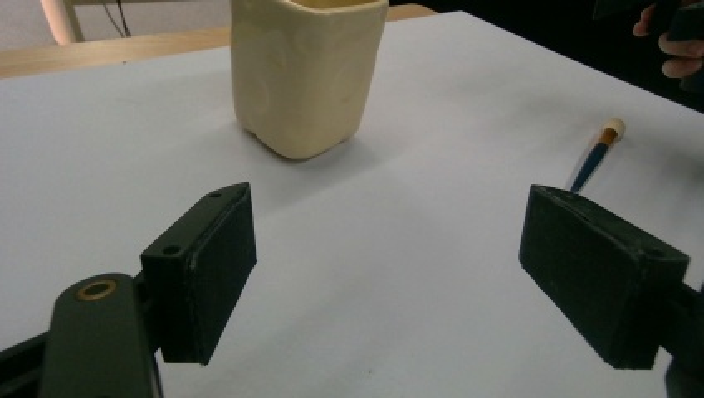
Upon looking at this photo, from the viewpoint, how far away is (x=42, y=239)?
18.9cm

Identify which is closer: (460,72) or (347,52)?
(347,52)

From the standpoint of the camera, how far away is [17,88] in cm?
28.1

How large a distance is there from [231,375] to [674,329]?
6.15 inches

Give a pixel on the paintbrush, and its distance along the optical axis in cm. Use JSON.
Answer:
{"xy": [595, 160], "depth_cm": 35.1}

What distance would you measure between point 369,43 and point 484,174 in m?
0.148

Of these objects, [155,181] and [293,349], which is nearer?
[293,349]

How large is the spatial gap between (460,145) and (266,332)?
9.61 inches

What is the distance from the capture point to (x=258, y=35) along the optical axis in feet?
0.724

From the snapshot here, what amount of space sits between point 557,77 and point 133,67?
1.728 ft

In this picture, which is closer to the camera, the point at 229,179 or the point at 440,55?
the point at 229,179

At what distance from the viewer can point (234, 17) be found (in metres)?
0.230

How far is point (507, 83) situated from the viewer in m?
0.461

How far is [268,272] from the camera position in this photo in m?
0.201

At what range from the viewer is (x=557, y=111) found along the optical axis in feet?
1.404

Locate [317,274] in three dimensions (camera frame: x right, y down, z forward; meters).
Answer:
(-0.020, 0.043, 0.206)

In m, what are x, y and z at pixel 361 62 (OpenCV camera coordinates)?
(0.006, -0.094, 0.247)

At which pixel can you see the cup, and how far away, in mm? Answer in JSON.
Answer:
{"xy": [304, 75], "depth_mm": 218}

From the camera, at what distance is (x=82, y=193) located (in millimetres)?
216
